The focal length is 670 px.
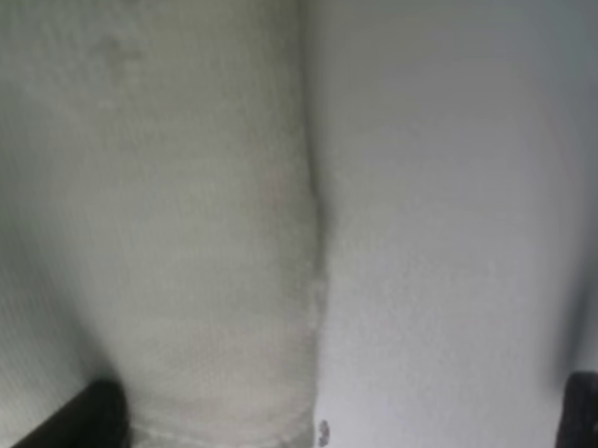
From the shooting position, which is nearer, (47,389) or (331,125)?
(331,125)

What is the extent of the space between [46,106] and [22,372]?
52 mm

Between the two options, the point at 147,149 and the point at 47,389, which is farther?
the point at 47,389

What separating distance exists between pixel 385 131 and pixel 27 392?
0.080m

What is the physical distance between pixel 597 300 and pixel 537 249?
1.6 centimetres

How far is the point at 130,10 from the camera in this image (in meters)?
0.091

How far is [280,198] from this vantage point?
0.106 metres

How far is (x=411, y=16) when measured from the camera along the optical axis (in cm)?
9.3

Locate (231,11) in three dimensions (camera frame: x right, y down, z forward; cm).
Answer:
(-0.9, -2.8, 9.2)

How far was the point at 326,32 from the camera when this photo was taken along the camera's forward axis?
9.3 centimetres

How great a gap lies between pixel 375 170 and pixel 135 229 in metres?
0.039

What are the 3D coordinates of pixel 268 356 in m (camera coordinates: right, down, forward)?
(-0.005, 0.024, 0.121)

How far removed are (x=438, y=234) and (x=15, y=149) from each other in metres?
0.066

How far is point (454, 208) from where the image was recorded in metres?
0.107

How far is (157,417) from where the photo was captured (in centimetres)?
12.8

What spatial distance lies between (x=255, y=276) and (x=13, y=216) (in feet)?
0.127

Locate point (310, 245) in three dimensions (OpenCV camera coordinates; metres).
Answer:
(0.002, 0.003, 0.110)

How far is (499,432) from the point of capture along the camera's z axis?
0.130m

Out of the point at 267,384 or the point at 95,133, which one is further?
the point at 267,384

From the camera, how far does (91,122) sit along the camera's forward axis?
0.100 meters

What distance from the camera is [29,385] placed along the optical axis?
4.88 inches
